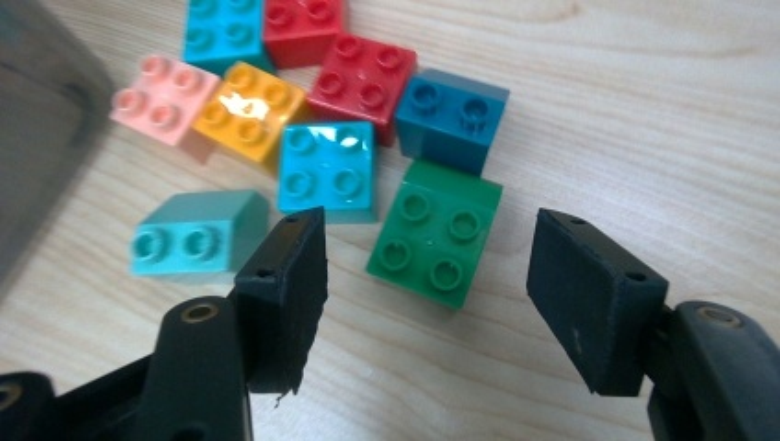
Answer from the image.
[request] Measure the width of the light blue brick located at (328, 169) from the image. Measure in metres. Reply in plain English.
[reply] Edge to edge, the light blue brick located at (328, 169) spans 0.033 m.
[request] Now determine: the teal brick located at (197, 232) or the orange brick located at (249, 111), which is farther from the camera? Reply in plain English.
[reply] In this photo, of the teal brick located at (197, 232) and the orange brick located at (249, 111), the more distant one is the orange brick.
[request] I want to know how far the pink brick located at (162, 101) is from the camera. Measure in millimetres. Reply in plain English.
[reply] Seen from the camera, the pink brick located at (162, 101) lies at a depth of 146 mm.
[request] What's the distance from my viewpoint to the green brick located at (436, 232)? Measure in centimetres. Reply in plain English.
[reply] The green brick located at (436, 232) appears at a camera distance of 12.6 cm.
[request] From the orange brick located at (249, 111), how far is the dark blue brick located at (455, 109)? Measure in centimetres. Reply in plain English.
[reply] The Euclidean distance from the orange brick located at (249, 111) to the dark blue brick located at (455, 109) measures 7.4 cm.
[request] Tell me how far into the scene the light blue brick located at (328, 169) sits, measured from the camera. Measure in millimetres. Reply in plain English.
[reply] The light blue brick located at (328, 169) has a depth from the camera of 135 mm.
